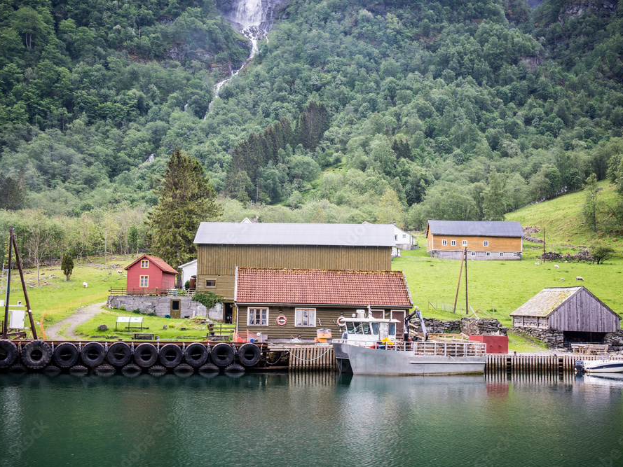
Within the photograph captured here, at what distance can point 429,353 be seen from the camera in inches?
1547

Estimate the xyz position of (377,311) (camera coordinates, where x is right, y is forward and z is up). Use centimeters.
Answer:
(501, 4397, -593)

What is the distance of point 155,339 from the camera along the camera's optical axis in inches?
1605

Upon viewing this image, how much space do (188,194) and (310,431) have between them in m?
48.1

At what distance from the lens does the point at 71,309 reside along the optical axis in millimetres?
50406

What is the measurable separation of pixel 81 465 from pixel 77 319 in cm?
2776

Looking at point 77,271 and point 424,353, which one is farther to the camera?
point 77,271

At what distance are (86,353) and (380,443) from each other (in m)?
21.4

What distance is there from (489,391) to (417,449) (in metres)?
12.6

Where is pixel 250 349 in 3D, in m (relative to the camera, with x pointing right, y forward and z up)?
(-4.06, 38.26, -7.71)

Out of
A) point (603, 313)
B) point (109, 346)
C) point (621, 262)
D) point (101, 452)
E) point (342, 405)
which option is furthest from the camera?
point (621, 262)

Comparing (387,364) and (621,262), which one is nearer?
(387,364)

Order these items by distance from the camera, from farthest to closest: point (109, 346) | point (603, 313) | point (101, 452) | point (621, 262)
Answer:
point (621, 262) → point (603, 313) → point (109, 346) → point (101, 452)

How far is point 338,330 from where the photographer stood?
43.8 m

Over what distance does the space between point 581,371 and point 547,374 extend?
2906 millimetres

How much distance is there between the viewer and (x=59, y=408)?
91.2 feet

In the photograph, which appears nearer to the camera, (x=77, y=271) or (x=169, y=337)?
(x=169, y=337)

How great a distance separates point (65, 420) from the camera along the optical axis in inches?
1017

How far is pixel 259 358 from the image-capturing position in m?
38.2

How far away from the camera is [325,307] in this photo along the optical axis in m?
43.9

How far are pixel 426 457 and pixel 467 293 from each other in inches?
1392

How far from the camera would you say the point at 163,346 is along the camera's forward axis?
37632mm

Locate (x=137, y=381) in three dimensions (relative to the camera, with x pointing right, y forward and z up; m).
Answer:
(-10.48, 34.49, -8.96)
